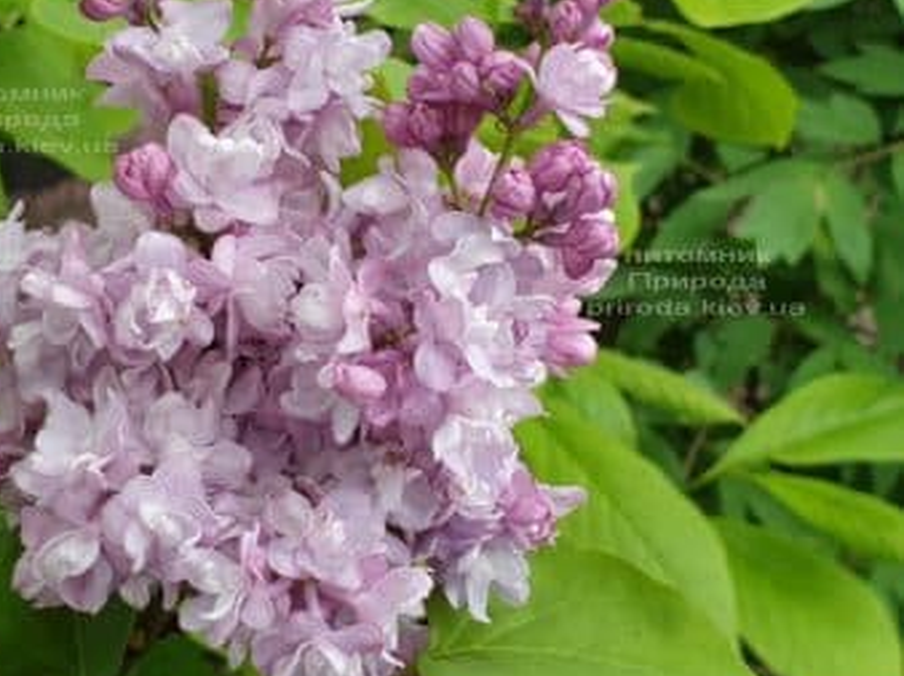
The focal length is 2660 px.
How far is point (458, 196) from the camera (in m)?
0.516
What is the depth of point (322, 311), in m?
0.499
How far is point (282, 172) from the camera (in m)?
0.525
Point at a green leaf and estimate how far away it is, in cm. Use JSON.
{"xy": [632, 514], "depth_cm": 64.9}
